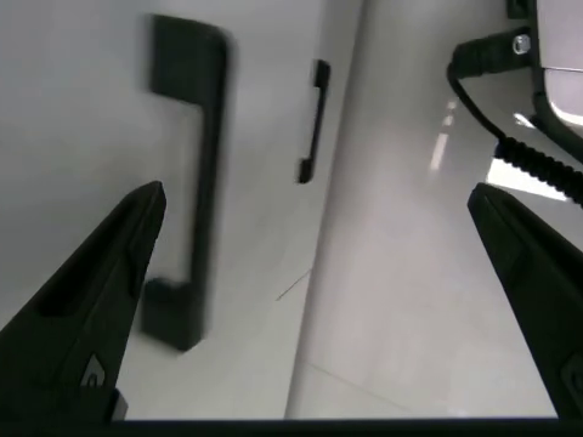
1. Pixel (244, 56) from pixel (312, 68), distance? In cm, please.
It's about 8.2 centimetres.
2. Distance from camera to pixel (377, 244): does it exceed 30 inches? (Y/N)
N
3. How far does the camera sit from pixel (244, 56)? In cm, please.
23.4 centimetres from the camera.
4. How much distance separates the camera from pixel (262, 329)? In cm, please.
Approximately 35.8 centimetres.
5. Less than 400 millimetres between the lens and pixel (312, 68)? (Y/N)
Y
